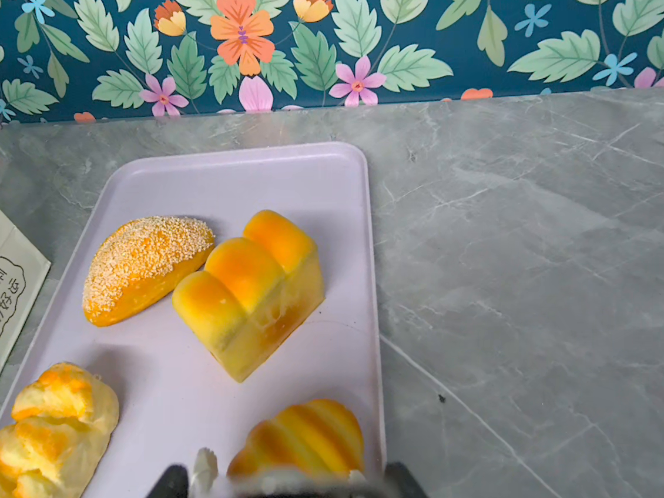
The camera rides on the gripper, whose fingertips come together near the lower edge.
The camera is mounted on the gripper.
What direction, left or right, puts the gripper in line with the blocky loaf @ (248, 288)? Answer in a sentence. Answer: Horizontally, the blocky loaf @ (248, 288) is offset from the gripper to the left.
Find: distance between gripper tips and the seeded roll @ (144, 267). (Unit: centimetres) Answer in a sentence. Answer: Measured from the fingertips, the seeded roll @ (144, 267) is 22.9 centimeters away.
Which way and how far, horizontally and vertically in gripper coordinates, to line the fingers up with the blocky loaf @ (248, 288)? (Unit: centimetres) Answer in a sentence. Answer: To line the gripper up with the blocky loaf @ (248, 288) in its own frame, it should move 1.8 centimeters to the left and 3.6 centimeters down.
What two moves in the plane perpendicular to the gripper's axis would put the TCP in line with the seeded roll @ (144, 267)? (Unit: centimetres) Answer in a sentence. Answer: The alignment correction needed for the seeded roll @ (144, 267) in gripper coordinates is 10.0 centimeters to the left and 5.2 centimeters down.
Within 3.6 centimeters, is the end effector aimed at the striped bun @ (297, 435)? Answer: No
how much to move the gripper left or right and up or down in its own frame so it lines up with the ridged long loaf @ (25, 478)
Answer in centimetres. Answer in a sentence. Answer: Aligning the claw with the ridged long loaf @ (25, 478) in the tool frame takes 14.2 centimeters to the left and 11.6 centimeters down.
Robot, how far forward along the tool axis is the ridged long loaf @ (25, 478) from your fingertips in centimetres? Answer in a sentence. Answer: The remaining forward travel before the fingers are even with the ridged long loaf @ (25, 478) is 8.5 centimeters.
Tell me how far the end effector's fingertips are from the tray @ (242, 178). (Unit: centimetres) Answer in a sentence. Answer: The gap from the gripper tips to the tray @ (242, 178) is around 33.0 centimeters.
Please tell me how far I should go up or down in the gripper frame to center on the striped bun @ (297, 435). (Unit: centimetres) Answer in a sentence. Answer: The up/down offset of the striped bun @ (297, 435) from the tool axis, in the gripper's own frame, is 8.1 centimeters down.
